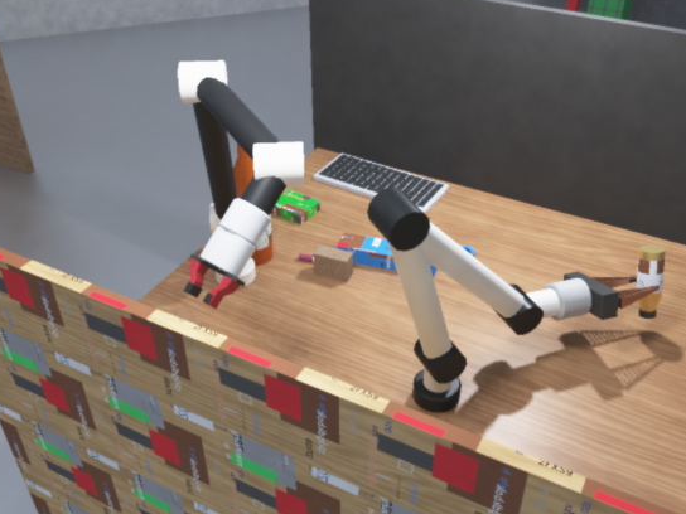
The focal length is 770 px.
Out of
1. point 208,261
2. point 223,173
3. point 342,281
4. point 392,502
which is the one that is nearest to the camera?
point 392,502

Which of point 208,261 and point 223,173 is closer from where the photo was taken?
point 208,261

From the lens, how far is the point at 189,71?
1.15 m

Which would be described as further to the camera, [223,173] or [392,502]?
[223,173]

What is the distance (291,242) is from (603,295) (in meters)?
0.67

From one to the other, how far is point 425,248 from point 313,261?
0.52m

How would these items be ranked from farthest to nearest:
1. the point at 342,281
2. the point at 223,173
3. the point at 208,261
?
the point at 342,281
the point at 223,173
the point at 208,261

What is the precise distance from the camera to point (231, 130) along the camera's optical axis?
1.09 meters

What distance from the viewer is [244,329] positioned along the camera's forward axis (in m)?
1.43

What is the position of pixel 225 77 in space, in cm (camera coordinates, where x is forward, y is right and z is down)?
(118.1, -18.1, -27.5)

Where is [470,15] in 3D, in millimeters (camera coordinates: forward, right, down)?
(1601, 267, -503)

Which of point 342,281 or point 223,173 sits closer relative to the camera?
point 223,173

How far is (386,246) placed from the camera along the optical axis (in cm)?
157.8

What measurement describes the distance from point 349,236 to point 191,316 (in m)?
0.37

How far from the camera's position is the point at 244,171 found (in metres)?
1.47

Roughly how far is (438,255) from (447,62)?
0.74 meters

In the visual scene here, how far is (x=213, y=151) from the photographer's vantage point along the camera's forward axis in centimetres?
127.8

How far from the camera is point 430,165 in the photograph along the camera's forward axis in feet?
6.07

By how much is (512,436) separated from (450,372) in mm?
146

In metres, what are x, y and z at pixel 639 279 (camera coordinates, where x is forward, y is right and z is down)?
(1.372, 0.535, 0.040)

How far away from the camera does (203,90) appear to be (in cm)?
114.0

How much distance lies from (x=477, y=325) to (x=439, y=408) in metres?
0.24

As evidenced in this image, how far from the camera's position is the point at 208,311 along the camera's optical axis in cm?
147.5
